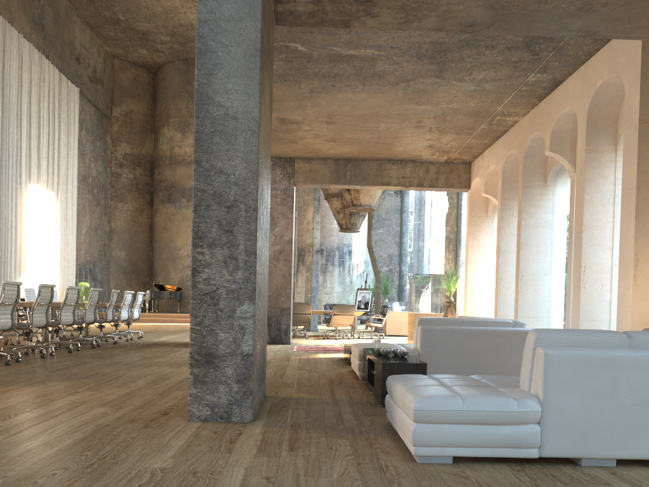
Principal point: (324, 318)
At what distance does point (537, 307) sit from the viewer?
8.77m

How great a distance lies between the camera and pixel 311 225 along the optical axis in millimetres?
17562

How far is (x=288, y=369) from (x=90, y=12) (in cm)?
2012

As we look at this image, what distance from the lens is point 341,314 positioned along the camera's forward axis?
44.9 feet

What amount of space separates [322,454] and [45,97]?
63.7 ft

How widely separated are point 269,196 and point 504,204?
617 centimetres

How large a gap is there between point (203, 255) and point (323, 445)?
1.53m

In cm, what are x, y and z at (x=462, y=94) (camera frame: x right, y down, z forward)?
(196, -316, 787)

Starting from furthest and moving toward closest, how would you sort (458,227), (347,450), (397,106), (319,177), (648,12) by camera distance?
(458,227) → (319,177) → (397,106) → (648,12) → (347,450)

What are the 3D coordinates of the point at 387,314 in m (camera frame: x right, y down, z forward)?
(1.64, -0.12, 14.48)

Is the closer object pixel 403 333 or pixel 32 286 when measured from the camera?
pixel 403 333

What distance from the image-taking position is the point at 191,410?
383 cm

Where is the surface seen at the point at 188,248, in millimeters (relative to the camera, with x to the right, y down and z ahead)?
(-6042, -3136, 24753)

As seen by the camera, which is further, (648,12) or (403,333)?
(403,333)

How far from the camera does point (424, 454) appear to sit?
2.92m

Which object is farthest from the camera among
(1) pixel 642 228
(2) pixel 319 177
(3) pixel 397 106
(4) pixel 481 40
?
(2) pixel 319 177

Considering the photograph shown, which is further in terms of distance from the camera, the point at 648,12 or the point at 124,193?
the point at 124,193

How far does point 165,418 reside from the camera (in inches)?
153

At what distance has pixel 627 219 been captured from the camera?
5779 millimetres

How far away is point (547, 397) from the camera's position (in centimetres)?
293

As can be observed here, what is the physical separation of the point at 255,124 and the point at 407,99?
197 inches

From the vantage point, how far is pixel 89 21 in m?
21.5

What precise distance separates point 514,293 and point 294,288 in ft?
32.0
